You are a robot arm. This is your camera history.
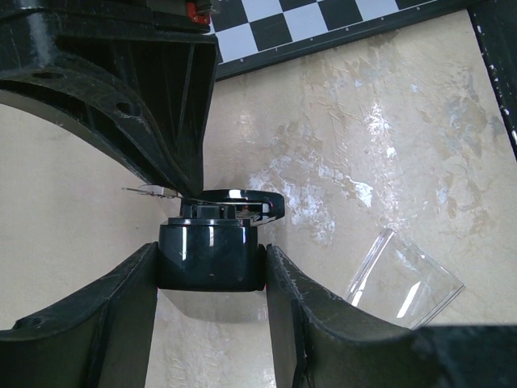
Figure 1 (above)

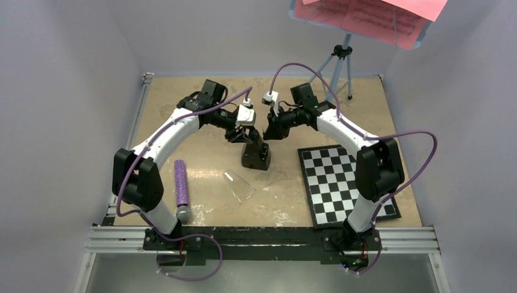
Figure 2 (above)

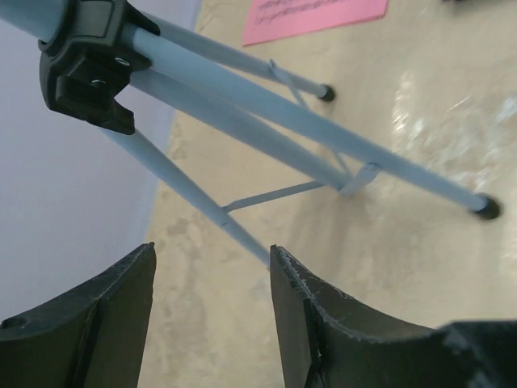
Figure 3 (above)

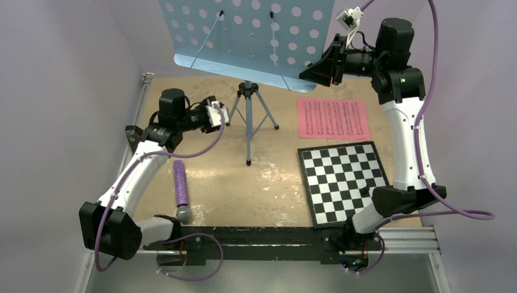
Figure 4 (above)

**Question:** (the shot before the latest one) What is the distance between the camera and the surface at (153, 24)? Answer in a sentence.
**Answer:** The surface at (153, 24) sits 135 mm from the camera.

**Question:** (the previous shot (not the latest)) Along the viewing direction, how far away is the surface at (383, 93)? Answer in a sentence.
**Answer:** The distance from the camera to the surface at (383, 93) comes out to 384 mm.

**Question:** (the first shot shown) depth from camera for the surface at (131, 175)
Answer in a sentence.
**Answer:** The surface at (131, 175) appears at a camera distance of 344 mm.

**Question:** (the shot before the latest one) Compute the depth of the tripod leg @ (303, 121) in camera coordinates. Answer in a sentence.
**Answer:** The tripod leg @ (303, 121) has a depth from the camera of 183 mm.

